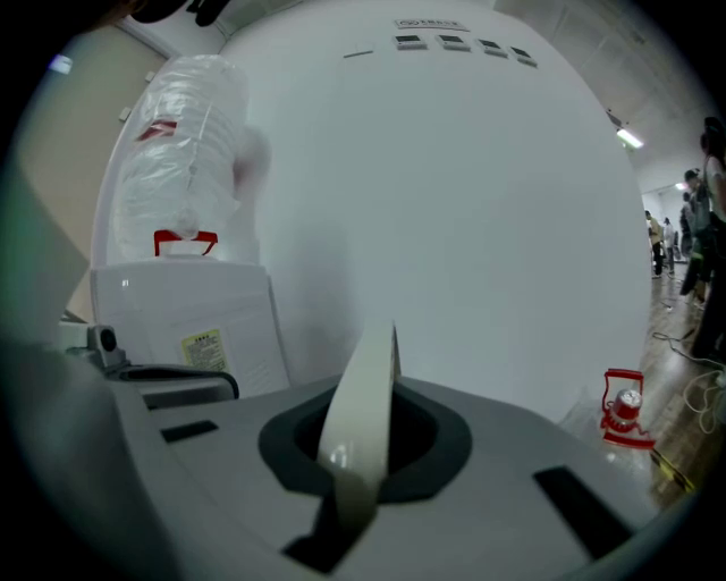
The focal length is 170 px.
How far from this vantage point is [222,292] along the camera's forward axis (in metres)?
0.213

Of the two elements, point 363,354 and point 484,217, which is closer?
point 363,354

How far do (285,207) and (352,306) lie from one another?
240 millimetres

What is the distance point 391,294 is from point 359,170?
23.3 cm

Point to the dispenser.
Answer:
(180, 319)

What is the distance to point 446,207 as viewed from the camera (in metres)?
0.258

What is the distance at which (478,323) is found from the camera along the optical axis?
0.880 ft

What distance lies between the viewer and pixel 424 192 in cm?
26.2

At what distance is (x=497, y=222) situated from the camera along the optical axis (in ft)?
0.804

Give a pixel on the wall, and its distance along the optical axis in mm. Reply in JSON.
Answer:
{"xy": [455, 205], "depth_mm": 255}

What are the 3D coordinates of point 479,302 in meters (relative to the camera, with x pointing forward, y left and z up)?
(0.265, -0.195, -0.022)

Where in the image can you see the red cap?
(621, 411)

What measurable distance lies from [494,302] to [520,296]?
0.057 meters

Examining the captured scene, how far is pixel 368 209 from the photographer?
0.280 m

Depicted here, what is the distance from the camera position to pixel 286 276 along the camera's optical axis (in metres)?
0.316

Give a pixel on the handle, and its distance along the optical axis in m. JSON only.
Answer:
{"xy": [365, 393], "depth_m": 0.068}

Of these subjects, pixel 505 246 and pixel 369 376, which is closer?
pixel 369 376

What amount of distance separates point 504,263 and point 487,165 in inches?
7.37

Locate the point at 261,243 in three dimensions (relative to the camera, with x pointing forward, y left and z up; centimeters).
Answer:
(31.9, 22.0, 9.7)

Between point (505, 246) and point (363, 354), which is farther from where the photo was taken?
point (505, 246)

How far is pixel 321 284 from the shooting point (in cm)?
30.6
